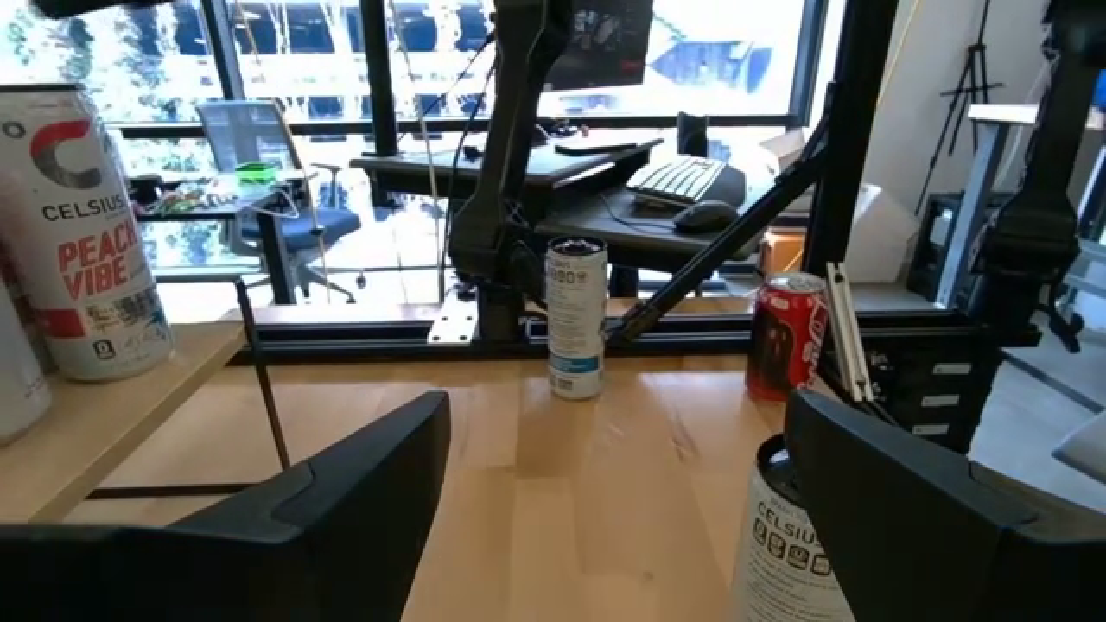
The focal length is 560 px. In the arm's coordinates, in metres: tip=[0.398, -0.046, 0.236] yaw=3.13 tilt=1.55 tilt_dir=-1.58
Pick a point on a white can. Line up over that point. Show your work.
White can: at (574, 318)
Spot straight below the gripper: below the image
Offset right in the image ≈ 0.004 m
Offset up in the image ≈ 0.400 m
Image right, in the arm's axes = (cos(yaw), sin(yaw)) = (cos(3.13), sin(3.13)) = (-1.000, 0.012)
Image up, in the arm's axes = (-sin(yaw), cos(yaw)) = (-0.012, -1.000)
Move = offset right * image right + offset up * image up = 0.004 * (-1.000, 0.012) + 0.400 * (-0.012, -1.000) = (-0.009, -0.400) m
New position = tip + move = (0.398, -0.046) + (-0.009, -0.400) = (0.389, -0.446) m
Distance to move = sqrt((-0.009)^2 + (-0.400)^2) = 0.400 m
Lined up already (within 0.02 m)? 0.400 >= 0.02, so no
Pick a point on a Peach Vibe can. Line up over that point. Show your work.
Peach Vibe can: at (78, 234)
Spot straight below the gripper: below the image
Offset right in the image ≈ -0.256 m
Offset up in the image ≈ 0.184 m
Image right, in the arm's axes = (cos(yaw), sin(yaw)) = (cos(3.13), sin(3.13)) = (-1.000, 0.012)
Image up, in the arm's axes = (-sin(yaw), cos(yaw)) = (-0.012, -1.000)
Move = offset right * image right + offset up * image up = -0.256 * (-1.000, 0.012) + 0.184 * (-0.012, -1.000) = (0.254, -0.187) m
New position = tip + move = (0.398, -0.046) + (0.254, -0.187) = (0.652, -0.233) m
Distance to move = sqrt(0.254^2 + (-0.187)^2) = 0.315 m
Lined up already (within 0.02 m)? 0.315 >= 0.02, so no
